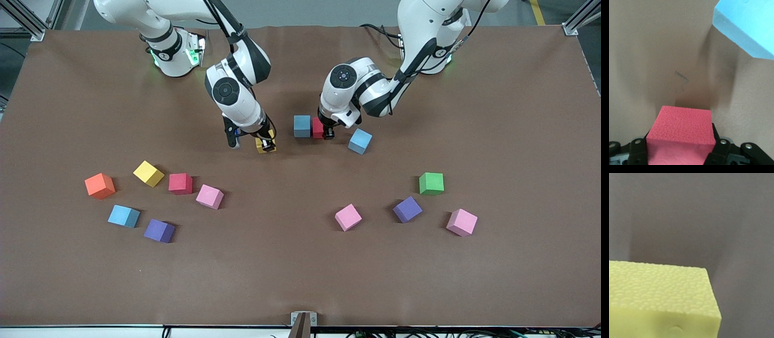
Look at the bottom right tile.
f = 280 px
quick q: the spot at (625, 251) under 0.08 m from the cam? Nope.
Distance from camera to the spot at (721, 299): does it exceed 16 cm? Yep.
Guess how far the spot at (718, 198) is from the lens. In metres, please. ~0.202 m.
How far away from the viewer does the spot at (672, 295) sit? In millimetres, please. ~128 mm.
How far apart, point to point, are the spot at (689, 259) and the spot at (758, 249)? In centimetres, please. ~5.3 cm.
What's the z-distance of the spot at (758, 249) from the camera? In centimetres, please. ~21.7 cm.
